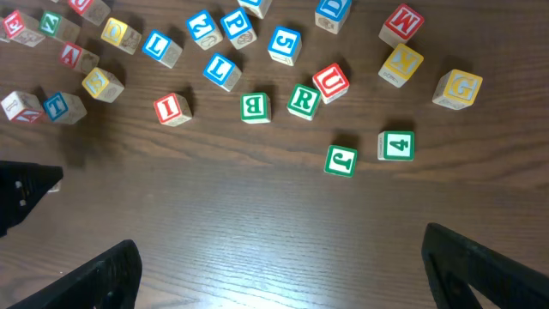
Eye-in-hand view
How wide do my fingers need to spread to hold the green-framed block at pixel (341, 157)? About 3.1 centimetres
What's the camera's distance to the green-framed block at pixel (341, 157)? About 29.8 centimetres
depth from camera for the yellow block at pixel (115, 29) About 35.1 centimetres
